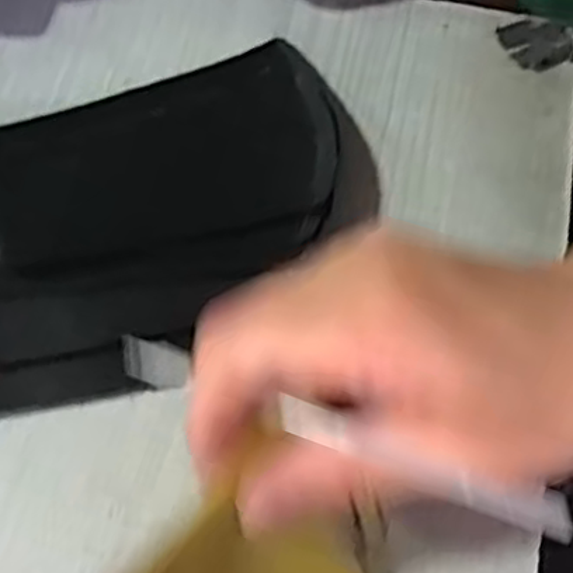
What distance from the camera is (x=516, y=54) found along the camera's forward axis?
0.384 metres

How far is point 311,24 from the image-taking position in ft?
1.260

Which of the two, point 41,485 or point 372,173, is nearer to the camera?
point 41,485

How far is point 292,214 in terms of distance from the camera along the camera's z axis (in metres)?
0.314

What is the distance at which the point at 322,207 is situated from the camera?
31.8 centimetres

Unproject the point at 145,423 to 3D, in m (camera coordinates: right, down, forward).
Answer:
(-0.049, 0.048, 0.292)

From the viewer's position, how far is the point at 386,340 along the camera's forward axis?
20.9 centimetres

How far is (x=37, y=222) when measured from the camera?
30.7 centimetres

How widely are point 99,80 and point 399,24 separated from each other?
13.5cm

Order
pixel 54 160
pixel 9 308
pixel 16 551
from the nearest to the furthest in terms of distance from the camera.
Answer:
pixel 16 551 < pixel 9 308 < pixel 54 160

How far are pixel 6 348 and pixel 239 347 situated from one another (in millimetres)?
117

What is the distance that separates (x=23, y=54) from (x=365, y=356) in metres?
0.236

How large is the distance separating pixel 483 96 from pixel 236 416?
0.208 meters

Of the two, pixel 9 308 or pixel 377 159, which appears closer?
pixel 9 308

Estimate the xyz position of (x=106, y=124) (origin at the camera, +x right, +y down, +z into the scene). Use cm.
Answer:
(-7.4, -6.6, 34.6)

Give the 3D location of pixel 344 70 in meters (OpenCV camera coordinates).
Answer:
(0.024, -0.092, 0.372)

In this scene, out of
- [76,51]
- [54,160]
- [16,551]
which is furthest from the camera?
[76,51]

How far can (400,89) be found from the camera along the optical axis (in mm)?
367

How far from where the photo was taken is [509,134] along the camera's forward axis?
36.1 cm

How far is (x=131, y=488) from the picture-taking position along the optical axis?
0.926 ft

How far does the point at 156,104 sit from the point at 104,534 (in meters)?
0.174

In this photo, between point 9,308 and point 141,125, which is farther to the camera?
point 141,125

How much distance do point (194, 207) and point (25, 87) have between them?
10.0 centimetres
